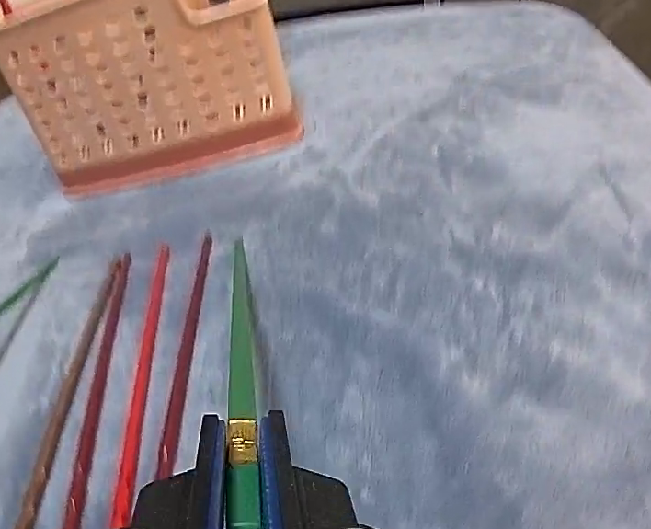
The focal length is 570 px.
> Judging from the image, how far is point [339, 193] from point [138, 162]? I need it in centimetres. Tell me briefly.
The estimated distance from point [138, 162] to point [339, 193] is 14.7 centimetres.
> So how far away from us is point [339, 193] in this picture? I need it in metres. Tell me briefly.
The distance between the lens and point [339, 193] is 0.334 metres.
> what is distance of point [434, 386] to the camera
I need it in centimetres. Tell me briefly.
The distance from the camera to point [434, 386] is 23.2 centimetres.
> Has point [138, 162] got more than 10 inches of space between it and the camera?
yep
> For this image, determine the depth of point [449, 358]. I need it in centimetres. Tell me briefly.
The camera sees point [449, 358] at a depth of 24.0 centimetres.
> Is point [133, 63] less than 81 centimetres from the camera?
yep
